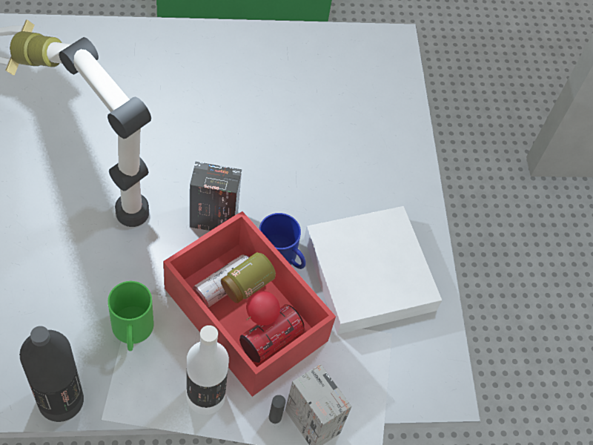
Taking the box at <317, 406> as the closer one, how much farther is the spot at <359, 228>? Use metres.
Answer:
0.33
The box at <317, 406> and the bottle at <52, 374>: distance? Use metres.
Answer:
0.47
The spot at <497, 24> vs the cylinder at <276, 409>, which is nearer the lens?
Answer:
cylinder at <276, 409>
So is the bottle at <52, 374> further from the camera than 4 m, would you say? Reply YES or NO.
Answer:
NO.
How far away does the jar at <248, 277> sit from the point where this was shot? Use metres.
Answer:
1.85
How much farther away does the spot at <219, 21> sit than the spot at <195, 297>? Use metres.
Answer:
0.53
